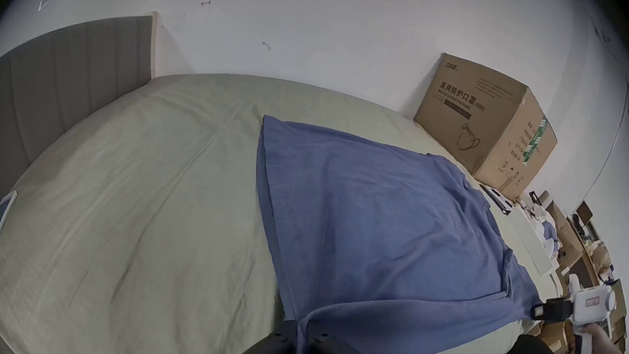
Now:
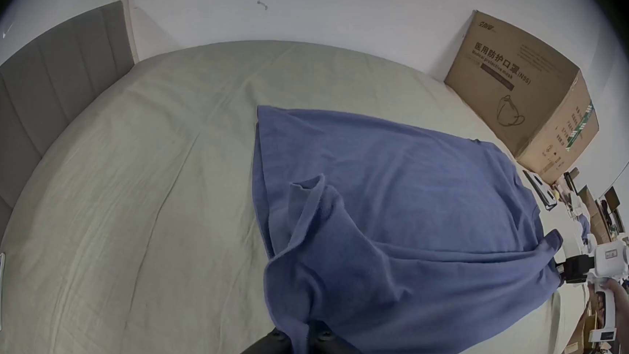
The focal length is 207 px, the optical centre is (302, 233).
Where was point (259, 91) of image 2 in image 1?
[262, 109]
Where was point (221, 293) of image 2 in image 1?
[236, 205]
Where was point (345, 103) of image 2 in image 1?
[324, 124]
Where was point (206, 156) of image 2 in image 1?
[227, 140]
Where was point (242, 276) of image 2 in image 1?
[252, 198]
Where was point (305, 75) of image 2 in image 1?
[296, 104]
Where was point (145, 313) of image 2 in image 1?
[173, 215]
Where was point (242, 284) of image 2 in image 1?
[252, 202]
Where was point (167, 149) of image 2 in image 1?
[196, 134]
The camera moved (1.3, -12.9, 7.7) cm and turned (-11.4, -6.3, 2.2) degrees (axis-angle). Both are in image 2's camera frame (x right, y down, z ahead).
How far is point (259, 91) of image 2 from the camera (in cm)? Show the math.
Match in image 1: (262, 109)
Lens distortion: too large to triangulate
Depth by eye ≈ 32.2 cm
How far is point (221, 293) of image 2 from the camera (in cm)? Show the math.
Match in image 1: (236, 205)
Lens distortion: too large to triangulate
Depth by eye ≈ 16.1 cm
